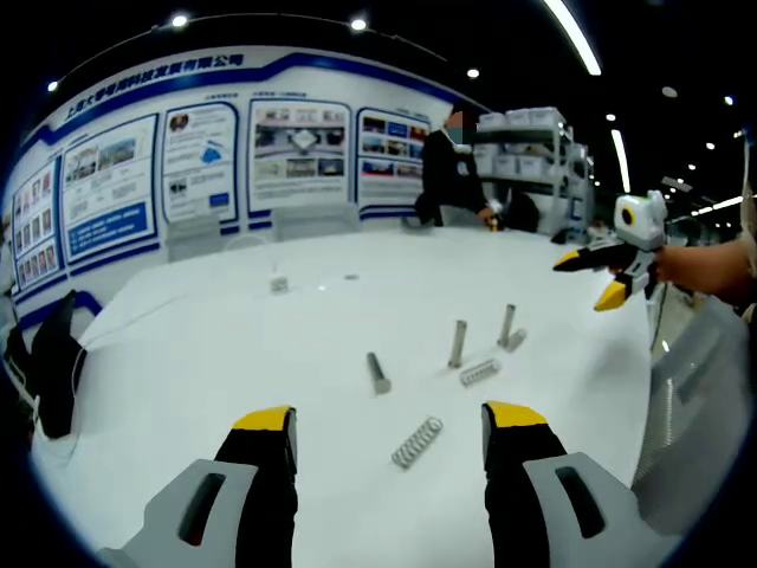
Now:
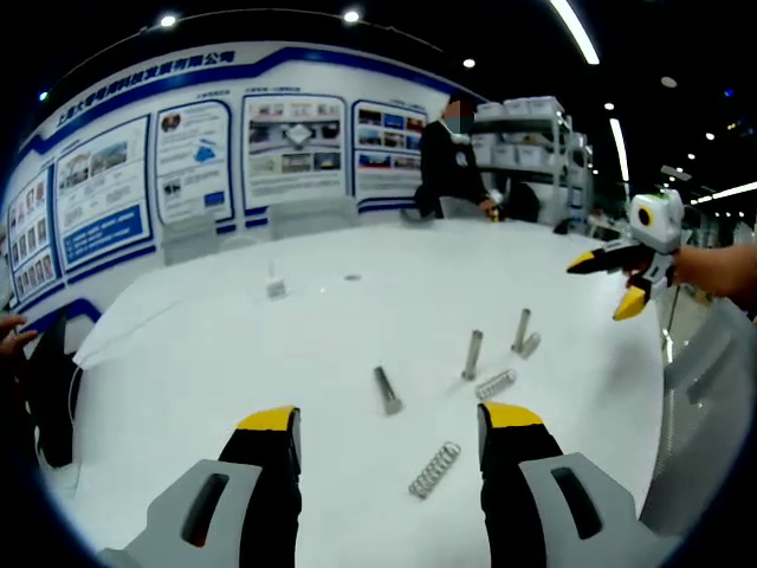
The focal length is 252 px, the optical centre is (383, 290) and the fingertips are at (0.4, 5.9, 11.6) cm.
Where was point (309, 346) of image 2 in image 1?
[307, 336]
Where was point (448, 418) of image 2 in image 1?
[433, 397]
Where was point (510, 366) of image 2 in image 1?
[494, 356]
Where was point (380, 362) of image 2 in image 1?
[372, 349]
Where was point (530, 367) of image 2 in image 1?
[515, 360]
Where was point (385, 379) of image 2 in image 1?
[376, 363]
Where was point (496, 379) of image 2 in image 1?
[479, 367]
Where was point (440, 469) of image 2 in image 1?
[423, 442]
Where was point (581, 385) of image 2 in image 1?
[565, 377]
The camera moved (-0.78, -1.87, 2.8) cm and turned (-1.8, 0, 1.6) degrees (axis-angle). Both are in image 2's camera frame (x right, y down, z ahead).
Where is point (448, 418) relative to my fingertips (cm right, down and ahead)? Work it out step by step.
Match in image 1: (433, 397)
Lens distortion: too large to triangulate
Depth ≈ 20.5 cm
Right of the camera ≈ 6.0 cm
Down from the camera ≈ 11.8 cm
From the fingertips = (right, down, depth) - fingertips = (6.0, 11.8, 20.5) - (0.4, 5.9, 11.6) = (5.6, 5.9, 8.9) cm
Between the fingers? no
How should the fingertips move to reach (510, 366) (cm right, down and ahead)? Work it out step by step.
Match in image 1: (494, 356)
Lens distortion: too large to triangulate
Depth ≈ 26.3 cm
Right of the camera ≈ 15.1 cm
Down from the camera ≈ 9.1 cm
From the fingertips = (right, down, depth) - fingertips = (15.1, 9.1, 26.3) - (0.4, 5.9, 11.6) = (14.7, 3.2, 14.7) cm
Between the fingers? no
